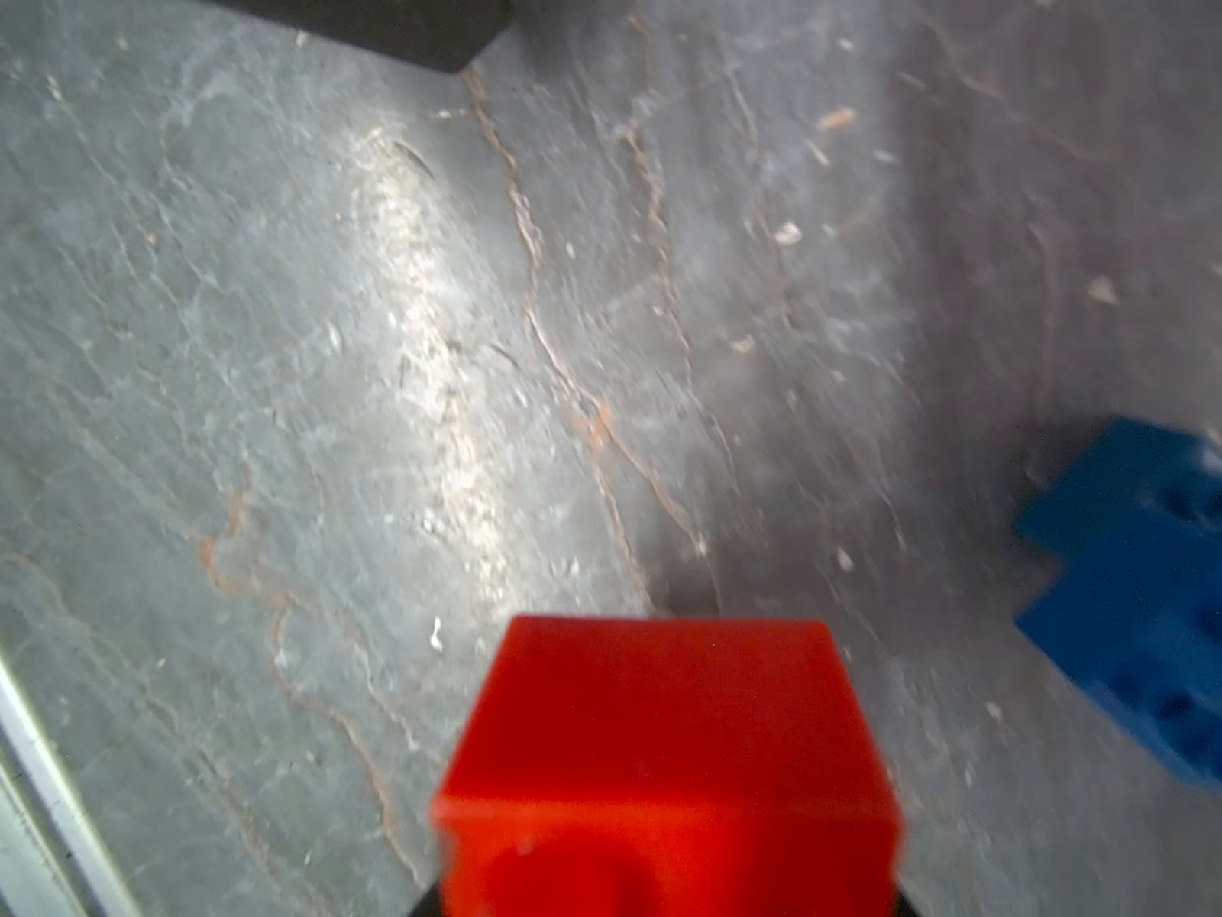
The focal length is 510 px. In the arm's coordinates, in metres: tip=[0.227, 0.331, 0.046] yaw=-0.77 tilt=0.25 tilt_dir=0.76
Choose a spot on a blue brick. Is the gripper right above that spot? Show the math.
Blue brick: pixel (1146, 466)
Spot straight below the gripper: (660, 630)
Offset right in the picture ≈ 0.096 m
Offset up in the picture ≈ 0.044 m
Picture right, in the arm's axes = (cos(yaw), sin(yaw)) = (cos(-0.77), sin(-0.77)) = (0.718, -0.696)
Picture up, in the arm's axes = (-sin(yaw), cos(yaw)) = (0.696, 0.718)
Move = offset right × picture right + offset up × picture up = 0.096 × (0.718, -0.696) + 0.044 × (0.696, 0.718) = (0.100, -0.035) m
Target = tip + move = (0.227, 0.331) + (0.100, -0.035) = (0.327, 0.296) m
Length of the move = √(0.100² + (-0.035)²) = 0.106 m
Lined up (within 0.02 m)? 0.106 ≥ 0.02, so no
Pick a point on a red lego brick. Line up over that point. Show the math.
Red lego brick: pixel (580, 810)
Spot straight below the gripper: (660, 630)
Offset right in the picture ≈ -0.010 m
Offset up in the picture ≈ 0.019 m, ignoring height (the point only appears below the landing spot because of the viewpoint)
Picture right, in the arm's axes = (cos(yaw), sin(yaw)) = (cos(-0.77), sin(-0.77)) = (0.718, -0.696)
Picture up, in the arm's axes = (-sin(yaw), cos(yaw)) = (0.696, 0.718)
Move = offset right × picture right + offset up × picture up = -0.010 × (0.718, -0.696) + 0.019 × (0.696, 0.718) = (0.006, 0.021) m
Target = tip + move = (0.227, 0.331) + (0.006, 0.021) = (0.233, 0.352) m
Length of the move = √(0.006² + 0.021²) = 0.022 m
Lined up before moving (within 0.02 m)? 0.022 ≥ 0.02, so no
